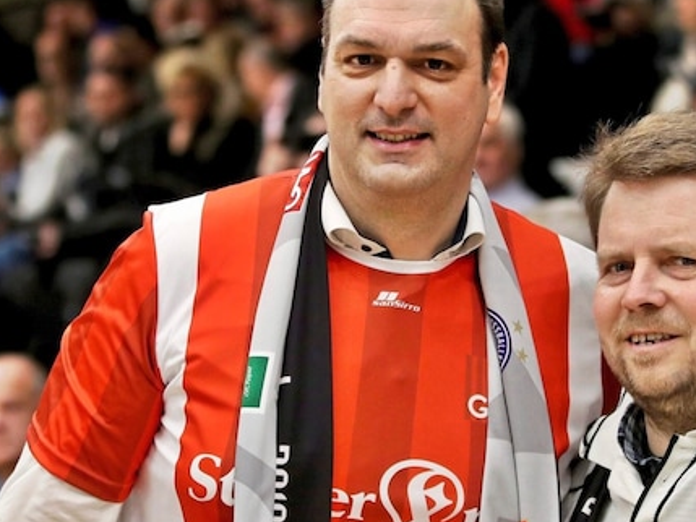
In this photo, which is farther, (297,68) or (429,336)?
(297,68)

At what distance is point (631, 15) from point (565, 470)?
615 cm

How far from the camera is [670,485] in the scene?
2736 millimetres

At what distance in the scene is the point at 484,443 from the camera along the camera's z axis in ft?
10.00

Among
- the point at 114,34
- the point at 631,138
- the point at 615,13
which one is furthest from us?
the point at 114,34

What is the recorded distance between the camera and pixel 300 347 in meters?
3.05

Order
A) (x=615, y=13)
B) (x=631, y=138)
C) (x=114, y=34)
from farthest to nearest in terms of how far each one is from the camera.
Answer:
(x=114, y=34) → (x=615, y=13) → (x=631, y=138)

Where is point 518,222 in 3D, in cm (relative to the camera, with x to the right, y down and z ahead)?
(28, -6, 329)

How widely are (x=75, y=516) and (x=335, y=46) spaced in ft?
2.72

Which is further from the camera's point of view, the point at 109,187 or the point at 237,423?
the point at 109,187

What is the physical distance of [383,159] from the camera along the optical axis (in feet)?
9.92

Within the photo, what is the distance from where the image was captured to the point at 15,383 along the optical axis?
6.15 meters

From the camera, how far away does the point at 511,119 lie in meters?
7.38

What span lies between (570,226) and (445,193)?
6.66 ft

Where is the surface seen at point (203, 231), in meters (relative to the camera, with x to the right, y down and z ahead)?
(-0.23, -0.05, 3.13)

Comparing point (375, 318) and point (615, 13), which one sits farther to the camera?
point (615, 13)

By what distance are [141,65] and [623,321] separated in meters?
9.30

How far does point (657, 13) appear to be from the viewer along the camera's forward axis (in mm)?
9802

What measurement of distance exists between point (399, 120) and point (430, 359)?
14.8 inches

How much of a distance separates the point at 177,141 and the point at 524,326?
6534mm

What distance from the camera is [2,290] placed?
9115 millimetres

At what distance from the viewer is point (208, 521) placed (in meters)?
2.99

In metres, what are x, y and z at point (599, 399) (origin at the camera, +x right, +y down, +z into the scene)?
(0.41, 0.23, 3.20)
